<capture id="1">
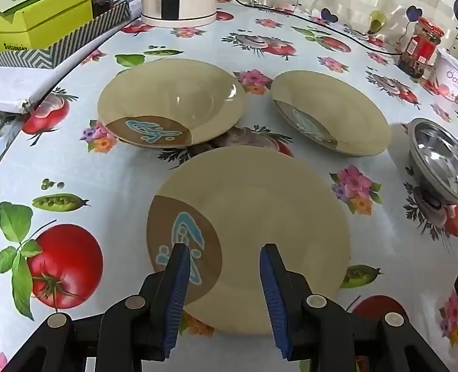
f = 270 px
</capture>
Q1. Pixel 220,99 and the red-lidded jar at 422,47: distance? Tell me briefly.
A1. Best guess: 46.8 centimetres.

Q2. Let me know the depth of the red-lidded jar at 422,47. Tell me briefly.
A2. That's 37.9 centimetres.

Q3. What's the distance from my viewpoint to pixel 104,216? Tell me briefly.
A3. 18.8 centimetres from the camera.

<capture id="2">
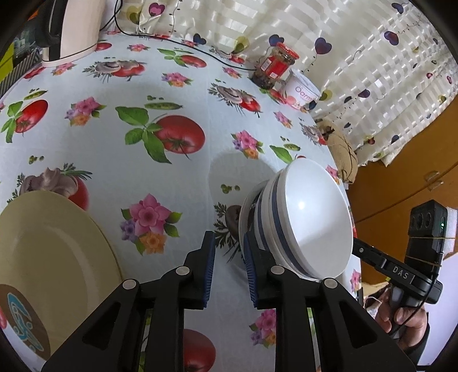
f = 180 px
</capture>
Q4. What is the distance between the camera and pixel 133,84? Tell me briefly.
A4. Pixel 133,84 sits about 20.9 centimetres away.

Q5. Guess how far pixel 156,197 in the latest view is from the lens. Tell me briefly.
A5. About 16.4 centimetres from the camera.

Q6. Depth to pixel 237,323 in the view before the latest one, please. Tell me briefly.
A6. I'd estimate 14.7 centimetres.

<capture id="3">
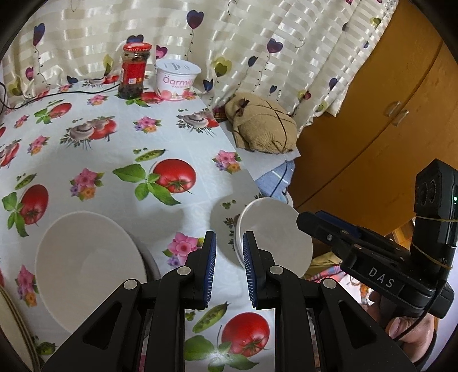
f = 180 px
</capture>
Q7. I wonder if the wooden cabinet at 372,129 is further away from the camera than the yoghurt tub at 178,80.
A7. yes

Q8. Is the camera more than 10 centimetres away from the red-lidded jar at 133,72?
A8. yes

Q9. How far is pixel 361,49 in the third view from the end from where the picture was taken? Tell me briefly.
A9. The depth is 46.8 centimetres.

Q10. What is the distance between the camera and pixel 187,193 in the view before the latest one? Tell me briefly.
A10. Looks like 18.2 centimetres.

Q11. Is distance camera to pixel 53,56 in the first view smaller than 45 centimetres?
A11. yes

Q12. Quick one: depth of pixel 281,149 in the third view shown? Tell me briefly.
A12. 57.9 centimetres.

